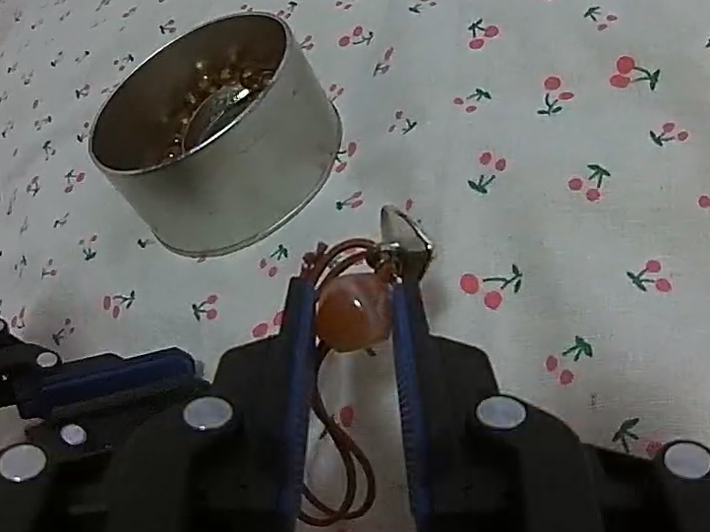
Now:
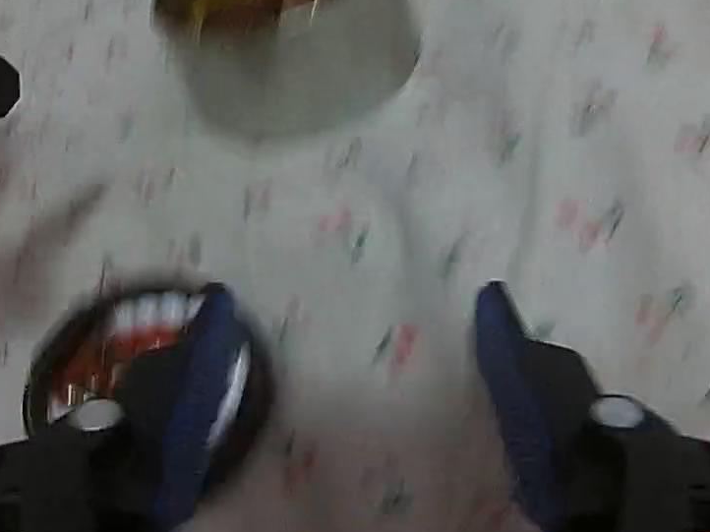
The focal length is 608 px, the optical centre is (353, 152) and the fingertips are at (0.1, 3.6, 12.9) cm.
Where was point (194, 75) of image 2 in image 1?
[142, 195]
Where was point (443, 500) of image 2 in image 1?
out of view
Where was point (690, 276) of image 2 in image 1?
[599, 320]
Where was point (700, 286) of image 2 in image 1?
[609, 328]
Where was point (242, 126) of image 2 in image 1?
[187, 239]
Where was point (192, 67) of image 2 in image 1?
[140, 188]
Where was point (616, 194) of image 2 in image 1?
[521, 250]
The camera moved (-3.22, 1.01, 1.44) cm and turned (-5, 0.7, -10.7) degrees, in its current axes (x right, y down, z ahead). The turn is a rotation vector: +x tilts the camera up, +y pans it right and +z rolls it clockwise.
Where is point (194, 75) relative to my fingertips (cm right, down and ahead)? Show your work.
Match in image 1: (142, 195)
Lens distortion: too large to triangulate
Depth by eye ≈ 21.5 cm
Right of the camera ≈ -5.8 cm
Down from the camera ≈ -2.8 cm
From the fingertips = (right, down, depth) − fingertips = (-5.8, -2.8, 21.5) − (0.1, 3.6, 12.9) = (-5.9, -6.4, 8.6) cm
Between the fingers? no
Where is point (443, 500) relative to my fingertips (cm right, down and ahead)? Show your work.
Match in image 1: out of view, so can't triangulate
Depth by eye ≈ 12.5 cm
Right of the camera ≈ 2.1 cm
Down from the camera ≈ 8.2 cm
From the fingertips = (right, down, depth) − fingertips = (2.1, 8.2, 12.5) − (0.1, 3.6, 12.9) = (2.0, 4.6, -0.4) cm
Between the fingers? no
